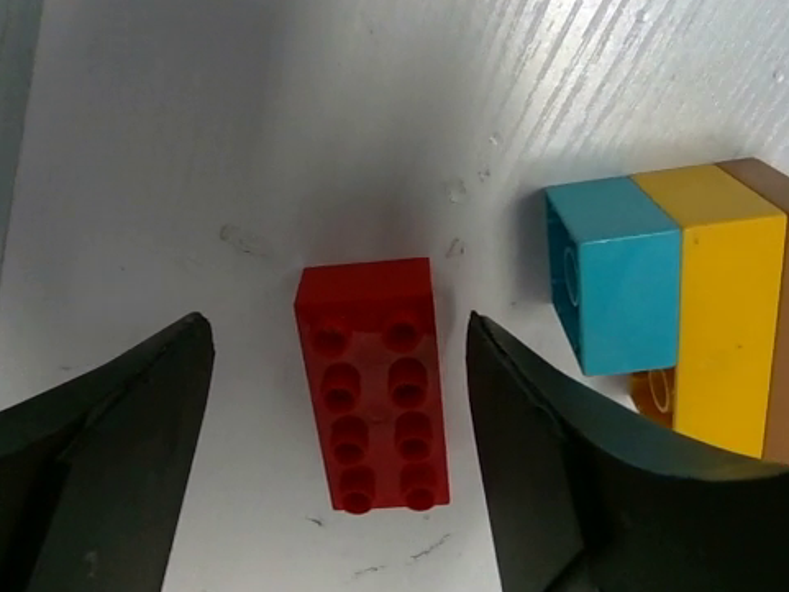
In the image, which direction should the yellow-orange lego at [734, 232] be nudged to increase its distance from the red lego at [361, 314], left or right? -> right
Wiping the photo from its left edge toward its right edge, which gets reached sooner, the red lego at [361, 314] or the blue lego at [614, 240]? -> the red lego
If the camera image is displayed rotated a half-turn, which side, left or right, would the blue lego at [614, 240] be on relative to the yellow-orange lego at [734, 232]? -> right
